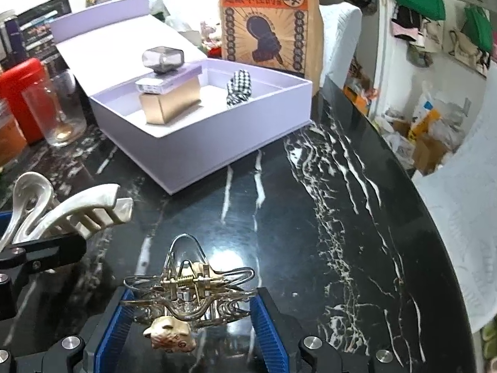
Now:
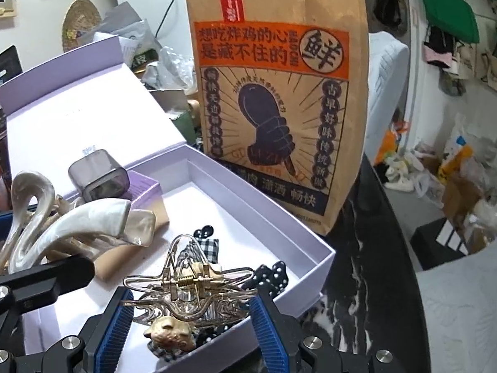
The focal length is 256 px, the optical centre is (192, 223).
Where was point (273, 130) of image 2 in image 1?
[268, 40]
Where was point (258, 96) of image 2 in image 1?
[258, 22]
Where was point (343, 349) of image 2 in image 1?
[333, 140]
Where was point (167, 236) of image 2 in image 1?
[202, 105]
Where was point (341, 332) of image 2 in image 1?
[329, 135]
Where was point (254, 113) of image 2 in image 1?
[256, 31]
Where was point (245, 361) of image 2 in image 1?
[275, 143]
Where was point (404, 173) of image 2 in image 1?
hidden
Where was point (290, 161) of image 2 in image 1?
[279, 56]
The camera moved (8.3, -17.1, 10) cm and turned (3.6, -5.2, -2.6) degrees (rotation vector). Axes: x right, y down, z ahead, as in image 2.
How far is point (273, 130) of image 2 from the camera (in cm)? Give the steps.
In image 1: (268, 40)
Lens distortion: too large to triangulate
Depth by eye ≈ 20.7 cm
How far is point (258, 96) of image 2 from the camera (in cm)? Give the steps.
In image 1: (258, 22)
Lens distortion: too large to triangulate
Depth by eye ≈ 19.8 cm
